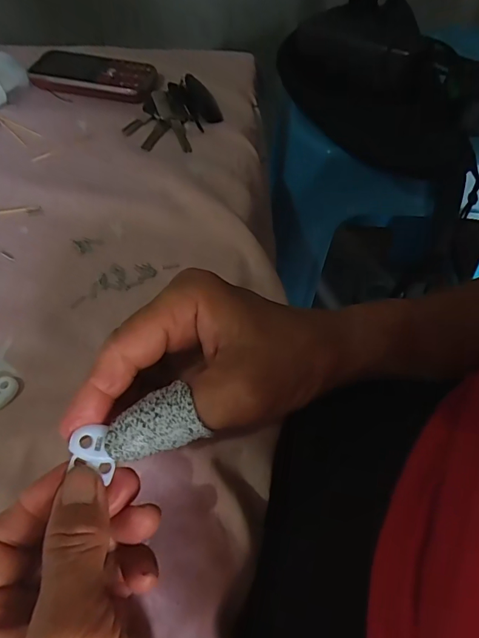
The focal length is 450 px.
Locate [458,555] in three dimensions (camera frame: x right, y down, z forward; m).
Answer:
(0.067, 0.072, 0.136)

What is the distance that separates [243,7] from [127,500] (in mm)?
695

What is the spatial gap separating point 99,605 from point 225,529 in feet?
0.286

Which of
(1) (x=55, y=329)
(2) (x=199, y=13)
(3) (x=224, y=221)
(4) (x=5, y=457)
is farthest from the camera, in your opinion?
(2) (x=199, y=13)

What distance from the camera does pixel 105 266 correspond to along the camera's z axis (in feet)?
1.038

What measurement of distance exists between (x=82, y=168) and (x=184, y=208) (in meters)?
0.105

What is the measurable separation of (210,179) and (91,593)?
0.293 metres

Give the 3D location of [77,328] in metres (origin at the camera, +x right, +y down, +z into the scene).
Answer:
(-0.104, 0.006, 0.286)

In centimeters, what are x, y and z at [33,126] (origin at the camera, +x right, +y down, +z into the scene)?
(-18.6, -17.3, 40.3)

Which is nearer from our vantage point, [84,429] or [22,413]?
[84,429]

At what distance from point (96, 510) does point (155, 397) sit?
0.048 metres

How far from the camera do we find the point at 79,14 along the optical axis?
26.16 inches

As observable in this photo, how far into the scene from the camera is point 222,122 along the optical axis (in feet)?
1.351

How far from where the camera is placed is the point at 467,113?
0.416 metres

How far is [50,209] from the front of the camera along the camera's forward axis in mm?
346

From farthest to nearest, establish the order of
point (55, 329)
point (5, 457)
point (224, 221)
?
1. point (224, 221)
2. point (55, 329)
3. point (5, 457)

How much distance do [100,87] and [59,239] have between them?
0.618 ft

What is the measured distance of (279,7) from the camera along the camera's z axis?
25.29 inches

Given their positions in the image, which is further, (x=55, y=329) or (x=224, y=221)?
(x=224, y=221)

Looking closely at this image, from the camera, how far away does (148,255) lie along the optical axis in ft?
1.049

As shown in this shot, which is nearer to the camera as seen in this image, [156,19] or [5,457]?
[5,457]

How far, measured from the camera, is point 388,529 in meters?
0.195

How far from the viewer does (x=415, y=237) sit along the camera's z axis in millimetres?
760
